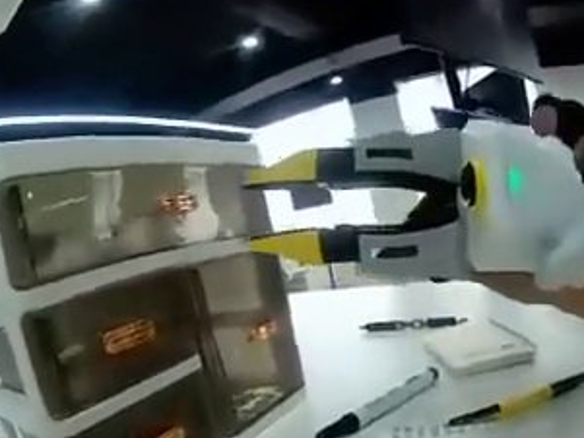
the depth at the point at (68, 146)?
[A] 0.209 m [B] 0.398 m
A

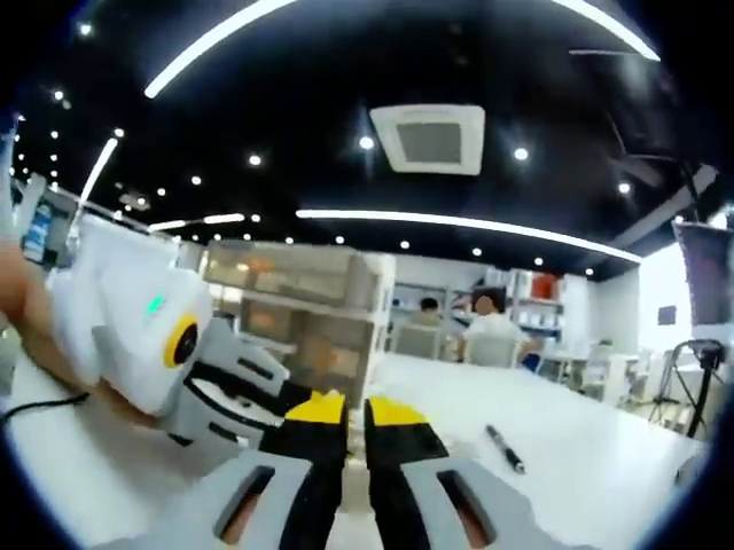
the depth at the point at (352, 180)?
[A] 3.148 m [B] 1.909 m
A

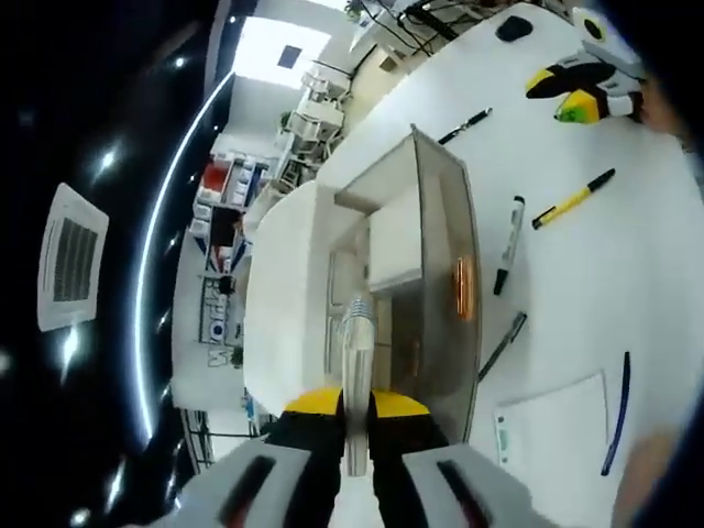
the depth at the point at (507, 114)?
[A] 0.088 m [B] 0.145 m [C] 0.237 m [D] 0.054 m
C

